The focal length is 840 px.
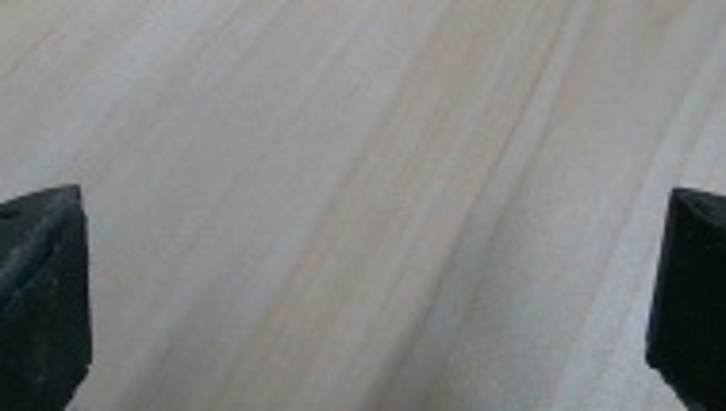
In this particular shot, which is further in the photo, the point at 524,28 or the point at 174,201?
the point at 524,28

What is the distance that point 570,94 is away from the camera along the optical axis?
0.158 meters

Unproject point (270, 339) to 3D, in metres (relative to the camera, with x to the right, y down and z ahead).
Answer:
(-0.015, 0.021, 0.129)

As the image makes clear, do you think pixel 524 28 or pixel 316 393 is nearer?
pixel 316 393

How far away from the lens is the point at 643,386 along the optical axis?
5.43 inches

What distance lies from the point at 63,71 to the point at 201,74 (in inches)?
0.94

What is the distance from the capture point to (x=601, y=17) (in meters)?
0.167

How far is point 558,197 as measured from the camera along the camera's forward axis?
0.149m

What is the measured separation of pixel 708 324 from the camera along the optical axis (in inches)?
3.55

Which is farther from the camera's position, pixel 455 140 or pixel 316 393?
pixel 455 140

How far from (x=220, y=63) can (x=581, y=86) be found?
0.221 ft

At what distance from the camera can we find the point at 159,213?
13.4 cm

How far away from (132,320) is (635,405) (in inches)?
3.16

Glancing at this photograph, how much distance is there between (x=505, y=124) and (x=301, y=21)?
4.2 cm

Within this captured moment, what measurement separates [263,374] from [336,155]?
0.131ft

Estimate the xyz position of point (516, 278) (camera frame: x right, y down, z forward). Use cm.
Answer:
(2.5, 1.2, 14.1)

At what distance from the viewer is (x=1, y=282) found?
0.236ft

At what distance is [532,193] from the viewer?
0.148 meters

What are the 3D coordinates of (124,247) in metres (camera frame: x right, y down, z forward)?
(-0.038, 0.007, 0.130)

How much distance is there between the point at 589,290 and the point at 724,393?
5.5cm

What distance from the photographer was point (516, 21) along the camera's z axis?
0.163 meters
